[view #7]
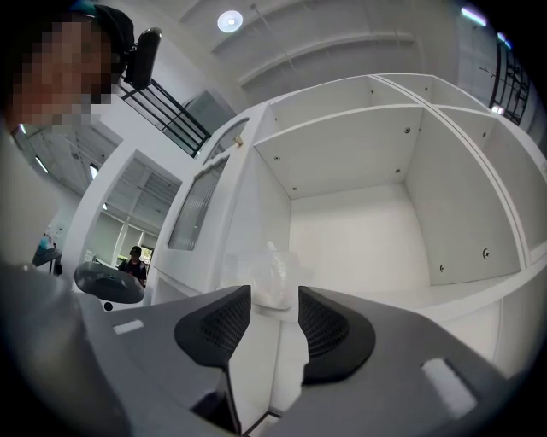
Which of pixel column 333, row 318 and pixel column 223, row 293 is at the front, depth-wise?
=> Pixel column 333, row 318
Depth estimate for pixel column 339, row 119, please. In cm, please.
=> About 20.0 cm
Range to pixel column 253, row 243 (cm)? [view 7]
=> About 24.1 cm
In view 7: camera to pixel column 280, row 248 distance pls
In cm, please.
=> About 34.2 cm
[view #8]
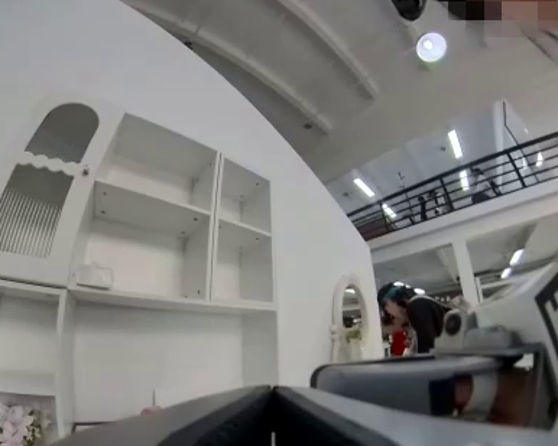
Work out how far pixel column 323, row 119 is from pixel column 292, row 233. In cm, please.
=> About 447.6 cm
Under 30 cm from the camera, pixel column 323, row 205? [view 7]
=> Nope
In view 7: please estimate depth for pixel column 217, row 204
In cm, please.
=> About 21.6 cm
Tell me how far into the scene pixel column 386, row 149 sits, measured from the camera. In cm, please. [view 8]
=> About 498.7 cm
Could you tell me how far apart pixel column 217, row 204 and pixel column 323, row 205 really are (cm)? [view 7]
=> About 31.7 cm
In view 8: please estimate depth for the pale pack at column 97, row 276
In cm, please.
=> About 42.7 cm
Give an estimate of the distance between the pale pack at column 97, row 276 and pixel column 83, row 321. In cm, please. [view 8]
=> About 27.7 cm
